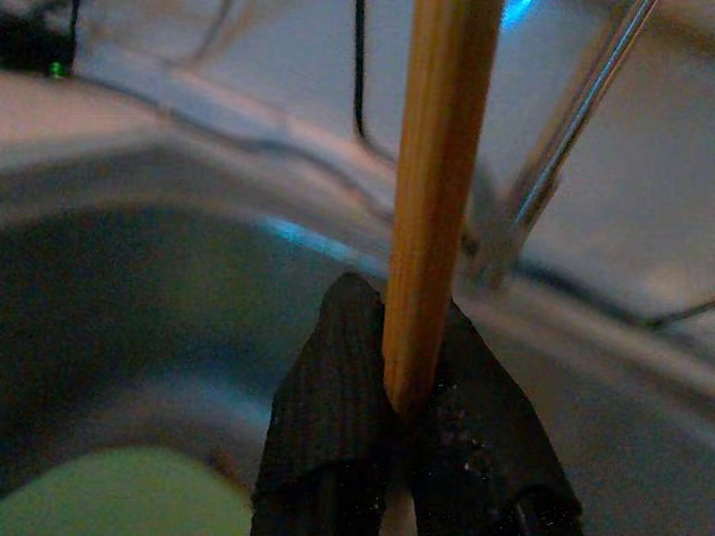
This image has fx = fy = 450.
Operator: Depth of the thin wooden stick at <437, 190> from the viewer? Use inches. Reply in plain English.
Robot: The thin wooden stick at <437, 190> appears at a camera distance of 2.1 inches.
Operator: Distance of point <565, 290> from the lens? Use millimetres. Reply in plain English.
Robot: The camera sees point <565, 290> at a depth of 366 millimetres.
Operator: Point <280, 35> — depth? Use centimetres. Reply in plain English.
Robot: Point <280, 35> appears at a camera distance of 34.5 centimetres.
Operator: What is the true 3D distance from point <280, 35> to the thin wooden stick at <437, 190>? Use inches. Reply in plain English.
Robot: The straight-line distance between point <280, 35> and the thin wooden stick at <437, 190> is 13.5 inches.
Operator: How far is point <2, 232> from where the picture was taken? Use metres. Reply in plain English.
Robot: From the viewpoint of this photo, point <2, 232> is 0.208 metres away.
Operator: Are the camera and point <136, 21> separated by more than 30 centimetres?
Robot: Yes
